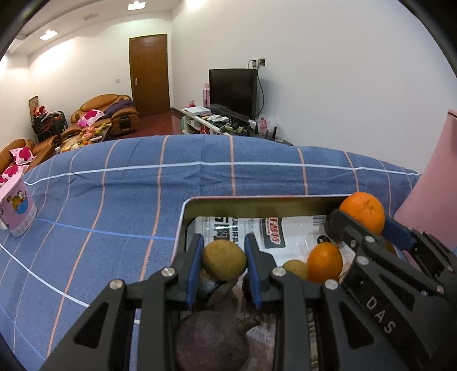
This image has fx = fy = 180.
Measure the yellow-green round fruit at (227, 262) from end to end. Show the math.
True size ≈ 2.8 cm
Endpoints: (206, 244), (241, 275)
Apparent size = √((241 − 206)² + (275 − 244)²) = 47 px
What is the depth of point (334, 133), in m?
0.898
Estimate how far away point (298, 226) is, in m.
0.183
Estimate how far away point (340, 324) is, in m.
0.040
